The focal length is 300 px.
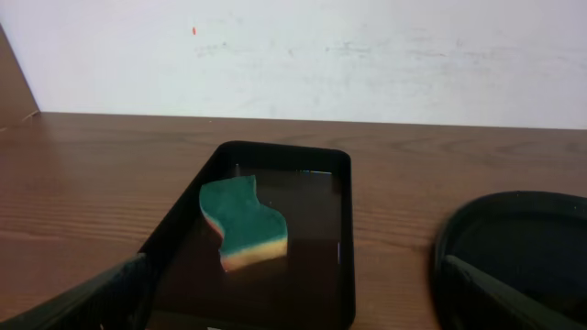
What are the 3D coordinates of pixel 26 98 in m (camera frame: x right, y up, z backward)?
(-0.534, 0.133, -0.584)

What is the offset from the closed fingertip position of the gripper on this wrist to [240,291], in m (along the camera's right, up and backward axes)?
(-0.049, -0.081, -0.173)

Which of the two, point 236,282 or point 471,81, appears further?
point 471,81

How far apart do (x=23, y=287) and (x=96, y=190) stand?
0.150 metres

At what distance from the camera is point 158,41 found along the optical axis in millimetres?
536

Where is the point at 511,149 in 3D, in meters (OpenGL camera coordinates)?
(0.383, 0.028, -0.524)

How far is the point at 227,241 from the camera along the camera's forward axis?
28.5cm

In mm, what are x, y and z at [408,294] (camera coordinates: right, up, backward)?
(104, -120, -274)

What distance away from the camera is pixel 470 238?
328 mm

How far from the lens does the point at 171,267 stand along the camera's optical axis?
28.9cm

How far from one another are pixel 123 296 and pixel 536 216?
44.6 centimetres

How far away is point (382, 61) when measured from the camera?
0.550 m

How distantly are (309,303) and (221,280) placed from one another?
0.084 meters

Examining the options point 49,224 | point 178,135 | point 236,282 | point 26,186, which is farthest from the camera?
point 178,135

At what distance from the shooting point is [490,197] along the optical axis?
37.0 centimetres

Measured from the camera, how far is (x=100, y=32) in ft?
1.738

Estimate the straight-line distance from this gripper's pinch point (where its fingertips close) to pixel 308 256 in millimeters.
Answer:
220

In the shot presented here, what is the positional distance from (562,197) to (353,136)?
30.8 centimetres

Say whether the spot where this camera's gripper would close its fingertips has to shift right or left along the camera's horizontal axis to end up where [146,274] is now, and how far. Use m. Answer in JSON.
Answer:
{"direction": "left", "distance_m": 0.046}

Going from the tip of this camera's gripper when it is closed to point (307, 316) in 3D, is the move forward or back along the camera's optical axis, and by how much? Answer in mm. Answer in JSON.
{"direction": "forward", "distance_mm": 156}

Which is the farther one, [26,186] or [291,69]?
[291,69]

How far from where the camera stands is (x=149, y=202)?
0.379m

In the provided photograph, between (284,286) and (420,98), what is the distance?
46.8 cm

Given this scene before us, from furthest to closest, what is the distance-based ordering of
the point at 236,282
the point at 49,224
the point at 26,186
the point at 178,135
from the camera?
the point at 178,135 > the point at 26,186 > the point at 49,224 > the point at 236,282

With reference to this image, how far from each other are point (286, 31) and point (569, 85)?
551mm

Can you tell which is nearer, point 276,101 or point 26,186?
point 26,186

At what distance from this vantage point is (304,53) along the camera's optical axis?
1.785 feet
